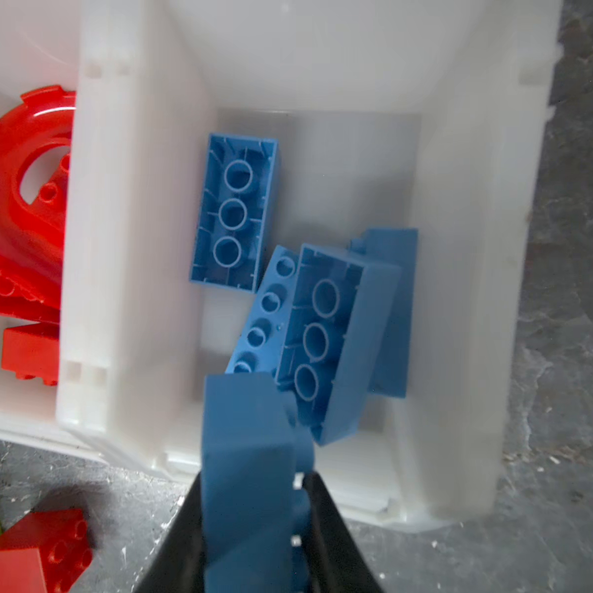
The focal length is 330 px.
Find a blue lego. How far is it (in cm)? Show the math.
Pixel: (235, 213)
Edges: (200, 207), (271, 217)
Size in pixels = √((271 − 200)² + (217 − 207)²) = 72 px
Actual size ≈ 3.1 cm
Distance = focal length × actual size / size in pixels = 330 × 3.1 / 72 = 14.2 cm
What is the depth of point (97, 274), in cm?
10.2
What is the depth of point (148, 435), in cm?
12.8
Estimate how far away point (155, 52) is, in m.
0.106
